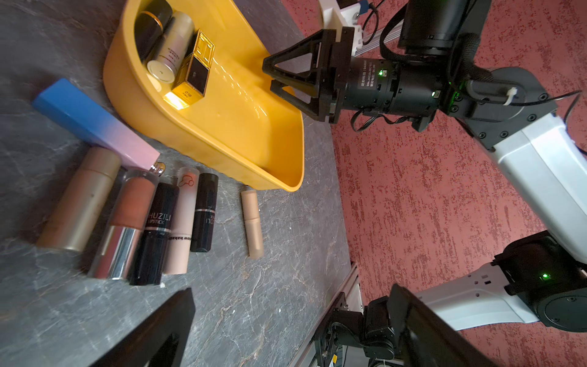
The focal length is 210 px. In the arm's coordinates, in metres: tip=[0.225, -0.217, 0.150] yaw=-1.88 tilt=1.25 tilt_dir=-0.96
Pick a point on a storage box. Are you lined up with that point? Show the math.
Storage box: pixel (178, 127)
Going straight down, the gripper lands at: (139, 289)
Offset right in the image ≈ -0.022 m, after correcting for the viewing angle (in raw pixels, the point is right of the landing spot)
Offset up in the image ≈ 0.105 m
Image right, in the arm's axes = (cos(yaw), sin(yaw)) = (cos(-1.88), sin(-1.88)) = (-0.304, -0.953)
Image up, in the arm's axes = (-sin(yaw), cos(yaw)) = (0.953, -0.304)
Move = offset right × image right + offset up × image up = -0.022 × (-0.304, -0.953) + 0.105 × (0.953, -0.304) = (0.107, -0.011) m
Target = tip + move = (0.225, -0.217) + (0.107, -0.011) = (0.332, -0.228) m
Distance to move = √(0.107² + (-0.011)²) = 0.108 m
Lined up (within 0.02 m)? 0.108 ≥ 0.02, so no
